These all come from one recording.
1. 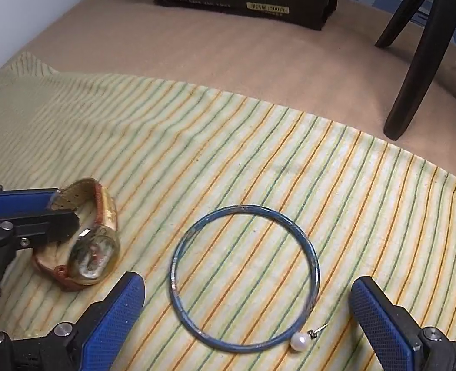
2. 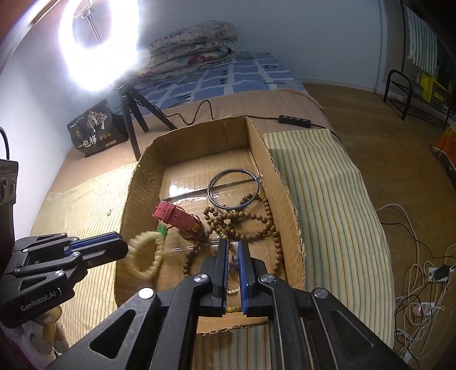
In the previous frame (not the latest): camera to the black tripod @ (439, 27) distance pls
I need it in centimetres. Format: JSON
{"answer_cm": 10.5}
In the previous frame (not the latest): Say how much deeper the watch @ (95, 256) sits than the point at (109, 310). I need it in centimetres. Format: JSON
{"answer_cm": 3.3}
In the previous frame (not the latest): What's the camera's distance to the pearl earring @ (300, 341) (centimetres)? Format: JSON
{"answer_cm": 9.6}
